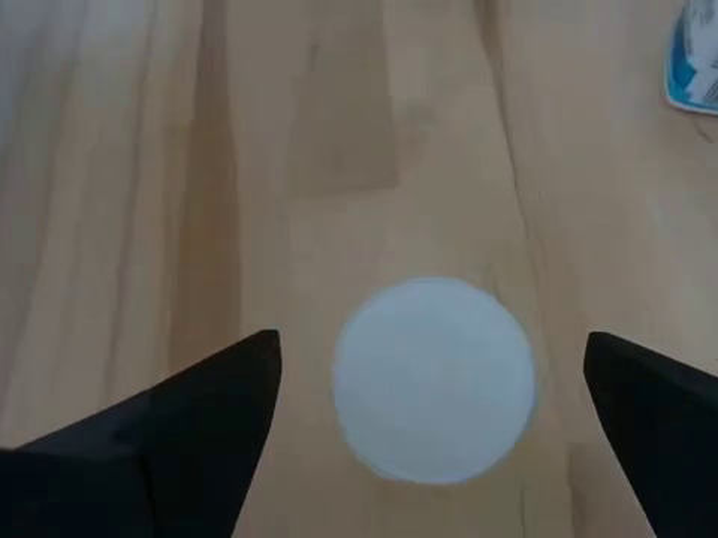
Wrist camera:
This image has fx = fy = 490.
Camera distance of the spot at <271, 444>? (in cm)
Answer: 17.0 centimetres.
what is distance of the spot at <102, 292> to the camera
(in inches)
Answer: 8.0 inches.
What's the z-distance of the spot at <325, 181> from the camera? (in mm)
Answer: 207 millimetres.
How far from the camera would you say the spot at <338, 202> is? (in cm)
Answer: 20.2 centimetres.
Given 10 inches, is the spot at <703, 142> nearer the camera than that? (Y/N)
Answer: Y.
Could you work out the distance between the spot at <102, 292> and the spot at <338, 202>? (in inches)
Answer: 4.0 inches.
